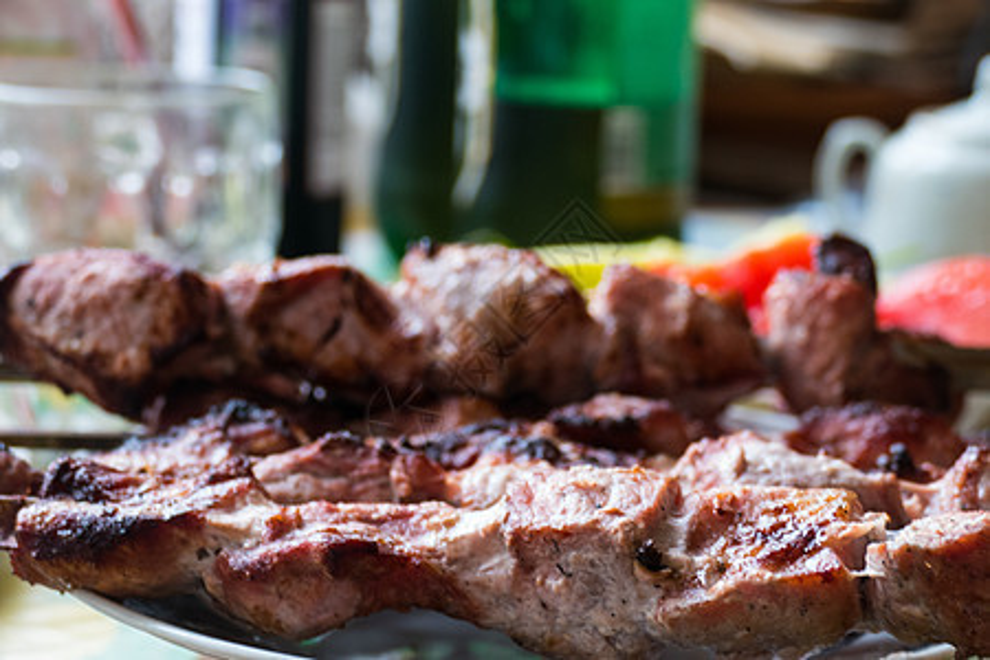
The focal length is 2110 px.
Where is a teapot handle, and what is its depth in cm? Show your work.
Position in the image: (839, 168)
Endpoints: (828, 227), (859, 117)
Apparent size = √((859 - 828)² + (227 - 117)²) = 114 px
True size ≈ 6.5 cm
Distance from the camera = focal length · true size / apparent size = 2110 · 6.5 / 114 = 120.3 cm
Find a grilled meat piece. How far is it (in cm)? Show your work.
Position in the image: (784, 471)
Endpoints: (685, 454), (900, 493)
Apparent size = √((900 - 685)² + (493 - 454)²) = 219 px
True size ≈ 5.6 cm
Distance from the camera = focal length · true size / apparent size = 2110 · 5.6 / 219 = 54.0 cm
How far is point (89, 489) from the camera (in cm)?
51.5
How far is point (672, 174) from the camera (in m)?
1.131
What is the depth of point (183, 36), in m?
1.033
